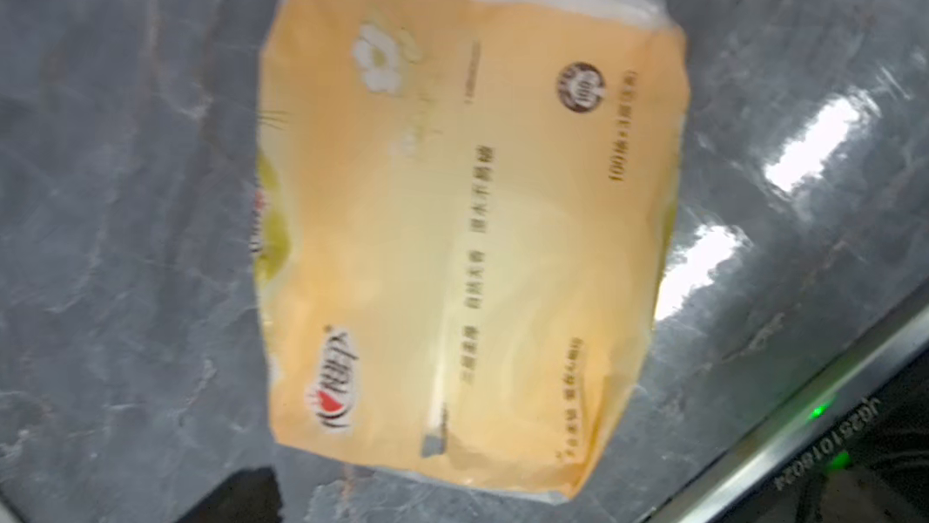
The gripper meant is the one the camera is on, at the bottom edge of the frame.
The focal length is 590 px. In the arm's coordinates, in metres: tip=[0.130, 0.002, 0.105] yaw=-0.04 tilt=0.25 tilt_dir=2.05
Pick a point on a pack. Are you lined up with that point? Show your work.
Pack: pixel (474, 209)
Spot straight below the gripper: (590, 331)
Error right in the image ≈ -0.029 m
Error up in the image ≈ 0.030 m
Image right, in the arm's axes = (cos(yaw), sin(yaw)) = (cos(-0.04), sin(-0.04)) = (0.999, -0.040)
Image up, in the arm's axes = (-sin(yaw), cos(yaw)) = (0.040, 0.999)
Move = error right × image right + error up × image up = -0.029 × (0.999, -0.040) + 0.030 × (0.040, 0.999) = (-0.028, 0.031) m
Target = tip + move = (0.130, 0.002) + (-0.028, 0.031) = (0.102, 0.033) m
Distance to move = √((-0.028)² + 0.031²) = 0.042 m
Lined up (within 0.02 m)? 0.042 ≥ 0.02, so no
